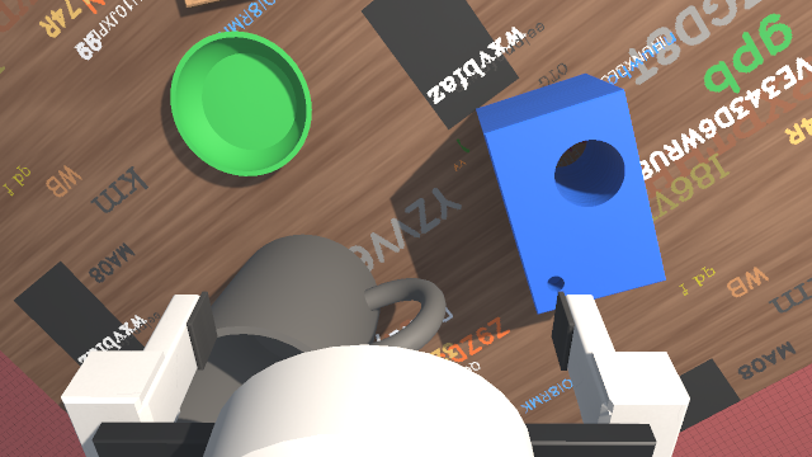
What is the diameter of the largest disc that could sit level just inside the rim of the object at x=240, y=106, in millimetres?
approx. 57 millimeters
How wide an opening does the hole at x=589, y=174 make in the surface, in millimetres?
approx. 24 millimeters
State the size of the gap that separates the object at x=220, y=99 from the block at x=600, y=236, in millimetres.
approx. 70 millimeters
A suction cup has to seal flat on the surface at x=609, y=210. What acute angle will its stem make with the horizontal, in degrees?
approx. 89 deg
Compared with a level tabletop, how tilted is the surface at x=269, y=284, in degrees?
approx. 90 deg
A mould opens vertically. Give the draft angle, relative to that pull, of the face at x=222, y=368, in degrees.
approx. 0 deg
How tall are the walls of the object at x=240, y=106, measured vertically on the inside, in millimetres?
approx. 11 millimeters
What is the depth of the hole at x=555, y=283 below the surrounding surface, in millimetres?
approx. 7 millimeters
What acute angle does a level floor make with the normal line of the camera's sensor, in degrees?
approx. 70 deg
